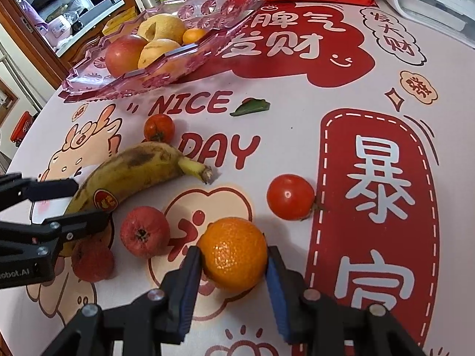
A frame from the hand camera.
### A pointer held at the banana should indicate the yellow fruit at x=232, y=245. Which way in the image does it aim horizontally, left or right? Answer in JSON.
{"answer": "right"}

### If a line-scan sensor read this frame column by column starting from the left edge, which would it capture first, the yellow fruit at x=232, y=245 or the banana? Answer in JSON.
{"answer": "the banana"}

